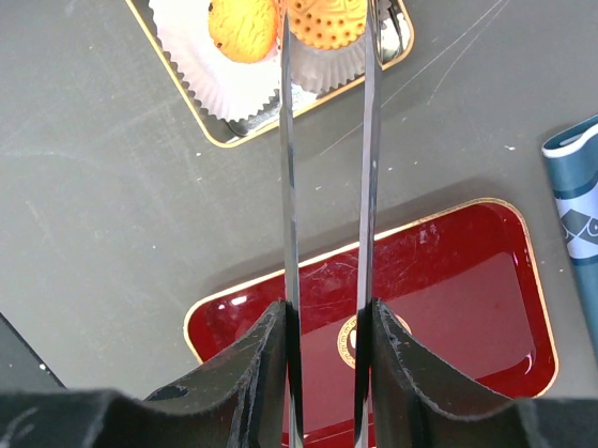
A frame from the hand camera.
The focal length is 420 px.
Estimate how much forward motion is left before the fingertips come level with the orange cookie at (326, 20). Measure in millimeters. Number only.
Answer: 85
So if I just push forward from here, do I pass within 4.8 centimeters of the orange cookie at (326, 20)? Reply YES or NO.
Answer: NO
